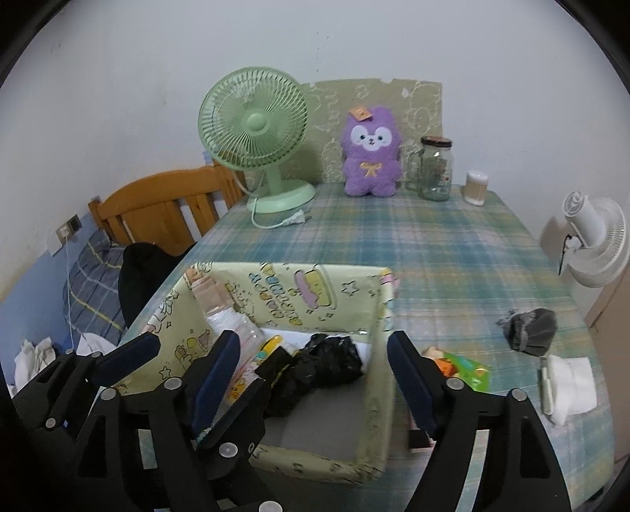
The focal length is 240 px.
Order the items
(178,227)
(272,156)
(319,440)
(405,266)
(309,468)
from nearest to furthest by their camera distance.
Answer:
(309,468)
(319,440)
(405,266)
(272,156)
(178,227)

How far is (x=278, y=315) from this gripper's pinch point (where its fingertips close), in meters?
0.118

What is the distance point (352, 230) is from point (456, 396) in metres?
0.383

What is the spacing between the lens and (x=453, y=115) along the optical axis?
1.428 ft

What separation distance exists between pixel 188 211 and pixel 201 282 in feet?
2.257

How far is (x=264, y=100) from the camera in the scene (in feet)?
1.162

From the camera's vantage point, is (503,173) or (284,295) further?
(503,173)

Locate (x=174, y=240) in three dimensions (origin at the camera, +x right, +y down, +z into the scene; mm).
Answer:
(-560, -124, 865)

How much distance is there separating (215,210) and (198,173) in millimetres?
144

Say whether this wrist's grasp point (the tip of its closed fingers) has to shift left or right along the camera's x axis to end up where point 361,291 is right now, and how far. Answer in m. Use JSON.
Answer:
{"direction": "right", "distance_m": 0.039}

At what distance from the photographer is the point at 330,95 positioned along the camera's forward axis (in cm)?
48.1

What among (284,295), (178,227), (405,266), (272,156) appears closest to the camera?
(284,295)

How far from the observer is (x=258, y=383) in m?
0.103

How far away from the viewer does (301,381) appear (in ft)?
0.594

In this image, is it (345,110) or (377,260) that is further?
(345,110)

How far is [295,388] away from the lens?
18.3 centimetres

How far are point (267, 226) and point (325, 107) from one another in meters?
0.341

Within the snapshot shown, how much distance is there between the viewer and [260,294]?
0.750 feet

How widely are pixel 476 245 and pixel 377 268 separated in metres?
0.279

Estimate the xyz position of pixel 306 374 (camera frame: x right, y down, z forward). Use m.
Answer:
(-0.005, 0.082, 0.181)

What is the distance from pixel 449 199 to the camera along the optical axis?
484 mm

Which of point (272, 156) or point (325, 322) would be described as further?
point (272, 156)

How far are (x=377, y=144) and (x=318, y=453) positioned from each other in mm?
543

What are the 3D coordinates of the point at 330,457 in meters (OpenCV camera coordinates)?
(0.015, 0.157, 0.160)

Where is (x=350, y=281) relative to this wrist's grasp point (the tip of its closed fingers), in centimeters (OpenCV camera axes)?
(2.9, -2.8, 6.7)

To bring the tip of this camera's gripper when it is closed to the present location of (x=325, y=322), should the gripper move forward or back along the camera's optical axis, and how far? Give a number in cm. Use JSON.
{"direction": "forward", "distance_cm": 10.3}

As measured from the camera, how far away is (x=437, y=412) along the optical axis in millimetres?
62
